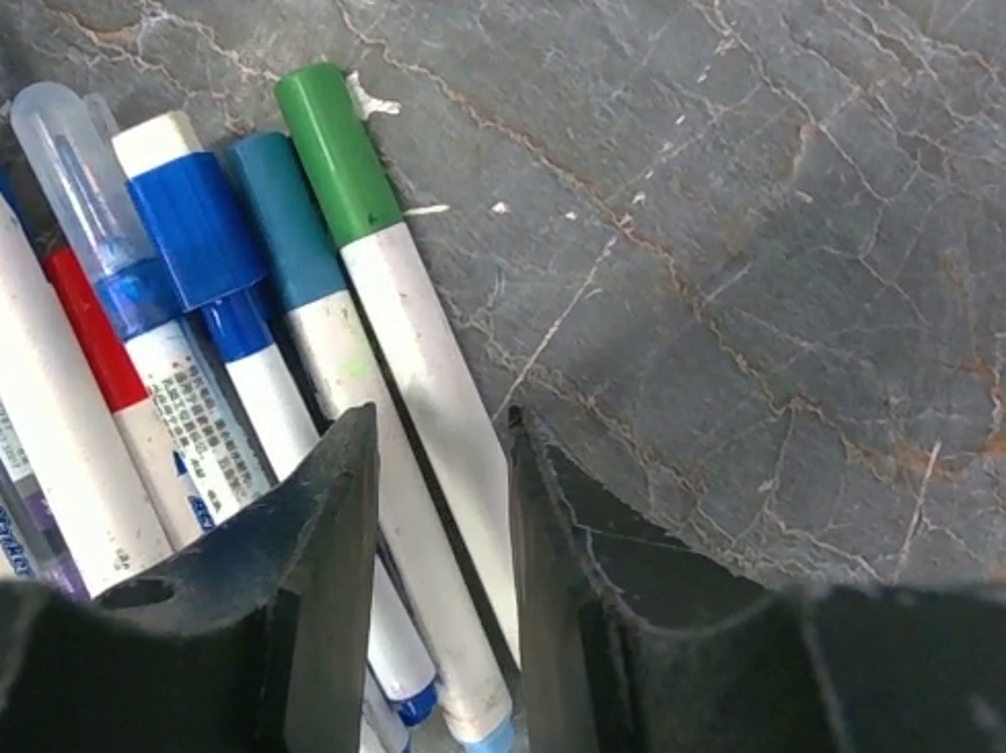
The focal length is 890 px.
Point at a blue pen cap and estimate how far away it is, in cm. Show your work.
Pixel: (307, 278)
Endpoints: (255, 134), (316, 300)
Span in the image = √((316 - 255)² + (300 - 134)²) = 177 px
Real span ≈ 3.0 cm
Distance = focal length · real span / span in the image = 890 · 3.0 / 177 = 15.1 cm
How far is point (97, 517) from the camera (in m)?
0.153
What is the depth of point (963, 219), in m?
0.156
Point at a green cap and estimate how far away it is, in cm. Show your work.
Pixel: (344, 171)
Endpoints: (300, 69), (371, 233)
Span in the image = √((371 - 300)² + (233 - 69)²) = 179 px
Real span ≈ 3.0 cm
Distance = focal length · real span / span in the image = 890 · 3.0 / 179 = 14.9 cm
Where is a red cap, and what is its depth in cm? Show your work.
Pixel: (114, 371)
Endpoints: (58, 252), (129, 405)
Span in the image = √((129 - 58)² + (405 - 252)²) = 169 px
Real span ≈ 2.9 cm
Distance = focal length · real span / span in the image = 890 · 2.9 / 169 = 15.3 cm
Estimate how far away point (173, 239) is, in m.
0.141
